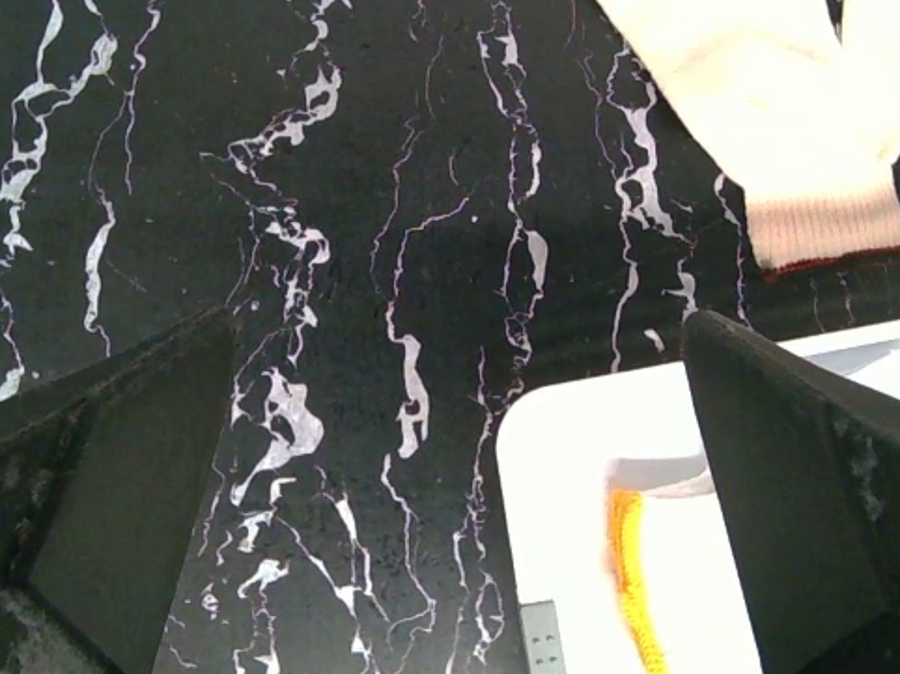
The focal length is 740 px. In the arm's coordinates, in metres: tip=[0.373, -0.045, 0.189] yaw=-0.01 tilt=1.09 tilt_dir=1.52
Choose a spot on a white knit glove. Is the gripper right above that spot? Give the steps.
White knit glove: pixel (794, 107)
Spot straight below the gripper: (434, 367)
Gap right in the image ≈ 0.165 m
Gap up in the image ≈ 0.118 m
Image right, in the arm's axes = (cos(yaw), sin(yaw)) = (cos(-0.01), sin(-0.01)) = (1.000, -0.010)
Image up, in the arm's axes = (-sin(yaw), cos(yaw)) = (0.010, 1.000)
Move = gap right · image right + gap up · image up = 0.165 · (1.000, -0.010) + 0.118 · (0.010, 1.000) = (0.166, 0.116) m
Target = tip + move = (0.373, -0.045) + (0.166, 0.116) = (0.539, 0.071) m
Distance to move = √(0.166² + 0.116²) = 0.203 m
Lined up (within 0.02 m)? 0.203 ≥ 0.02, so no
